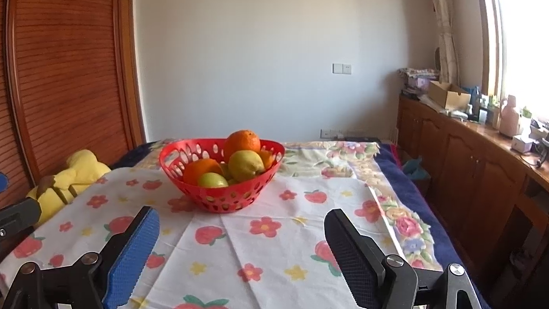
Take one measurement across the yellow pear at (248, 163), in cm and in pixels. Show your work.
Physical span ≈ 6.0 cm
Endpoints: (229, 170), (261, 159)
Apparent span = √((261 − 229)² + (170 − 159)²) = 34 px
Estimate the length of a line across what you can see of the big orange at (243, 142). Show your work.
Physical span ≈ 7.7 cm
Endpoints: (223, 149), (258, 138)
Apparent span = √((258 − 223)² + (149 − 138)²) = 37 px
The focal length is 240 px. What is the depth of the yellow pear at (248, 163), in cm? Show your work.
Distance from the camera = focal length × physical span ÷ apparent span = 240 × 6.0 ÷ 34 = 42.4 cm
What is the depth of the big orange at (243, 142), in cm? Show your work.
Distance from the camera = focal length × physical span ÷ apparent span = 240 × 7.7 ÷ 37 = 49.9 cm
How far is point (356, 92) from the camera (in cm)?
194.7
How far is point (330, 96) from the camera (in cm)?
201.0
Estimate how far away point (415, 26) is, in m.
1.589
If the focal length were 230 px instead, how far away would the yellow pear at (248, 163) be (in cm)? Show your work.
Distance from the camera = focal length × physical span ÷ apparent span = 230 × 6.0 ÷ 34 = 40.6 cm
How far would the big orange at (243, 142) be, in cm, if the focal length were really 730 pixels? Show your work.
Distance from the camera = focal length × physical span ÷ apparent span = 730 × 7.7 ÷ 37 = 151.9 cm
